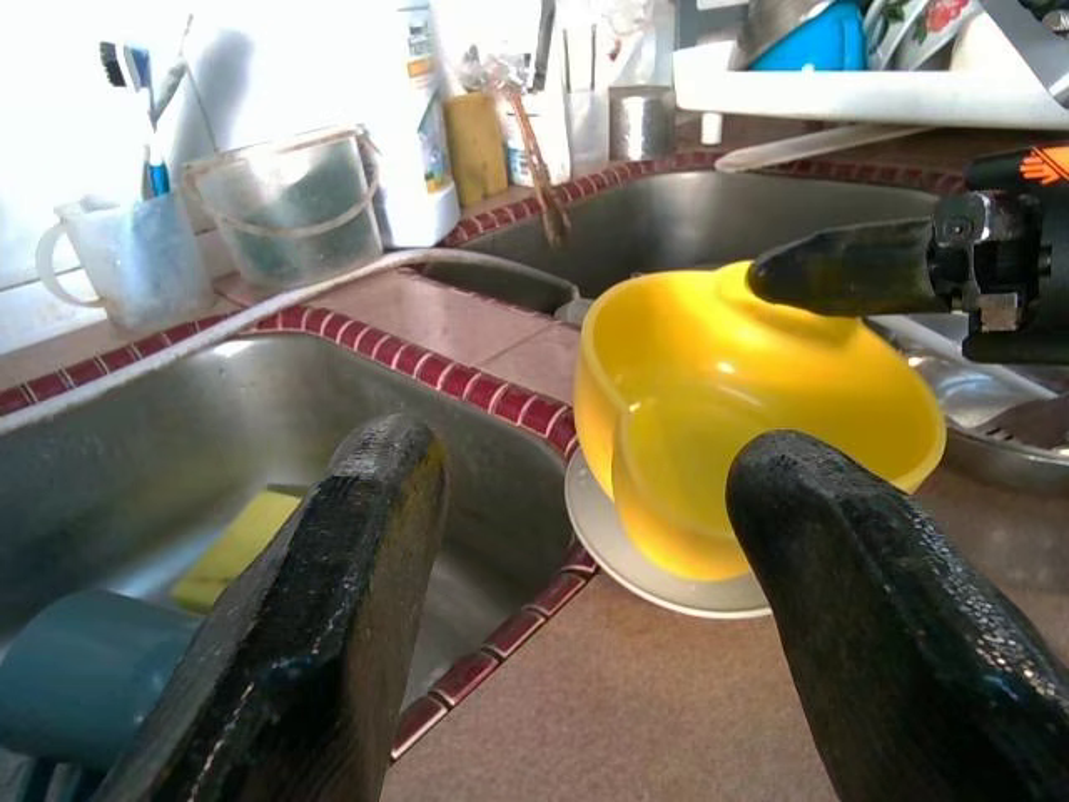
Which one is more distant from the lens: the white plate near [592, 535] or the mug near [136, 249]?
The mug.
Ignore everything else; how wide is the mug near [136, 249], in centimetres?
10.1 cm
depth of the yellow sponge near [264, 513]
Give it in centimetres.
Roughly 45.5 cm from the viewpoint.
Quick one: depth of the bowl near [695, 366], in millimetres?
Approximately 258 mm.
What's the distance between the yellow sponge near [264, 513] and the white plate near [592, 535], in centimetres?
31.3 cm or so.
